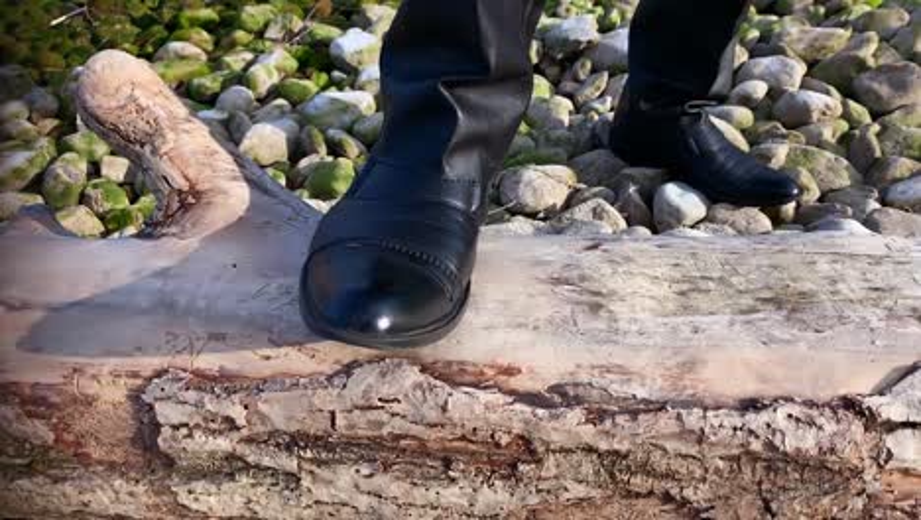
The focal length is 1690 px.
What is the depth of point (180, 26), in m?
1.860
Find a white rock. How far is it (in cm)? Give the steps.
Pixel: (536, 188)
Opposite edges: (500, 194), (575, 182)
Span in pixels = √((575 - 500)² + (194 - 182)²) = 76 px
Physical span ≈ 6.8 cm
Distance = focal length × physical span / span in pixels = 1690 × 6.8 / 76 = 151.2 cm
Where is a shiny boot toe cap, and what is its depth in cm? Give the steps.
Pixel: (372, 296)
Opposite edges: (302, 284), (455, 306)
Span in pixels = √((455 - 302)² + (306 - 284)²) = 155 px
Physical span ≈ 9.6 cm
Distance = focal length × physical span / span in pixels = 1690 × 9.6 / 155 = 104.7 cm
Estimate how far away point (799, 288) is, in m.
1.098
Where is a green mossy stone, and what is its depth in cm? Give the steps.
Pixel: (182, 69)
Opposite edges: (154, 69), (209, 67)
Span in pixels = √((209 - 154)² + (69 - 67)²) = 55 px
Physical span ≈ 5.7 cm
Distance = focal length × physical span / span in pixels = 1690 × 5.7 / 55 = 175.1 cm
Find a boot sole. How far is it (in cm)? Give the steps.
Pixel: (386, 339)
Opposite edges: (311, 329), (455, 327)
Span in pixels = √((455 - 311)² + (329 - 327)²) = 144 px
Physical span ≈ 8.9 cm
Distance = focal length × physical span / span in pixels = 1690 × 8.9 / 144 = 104.5 cm
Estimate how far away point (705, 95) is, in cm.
149.2
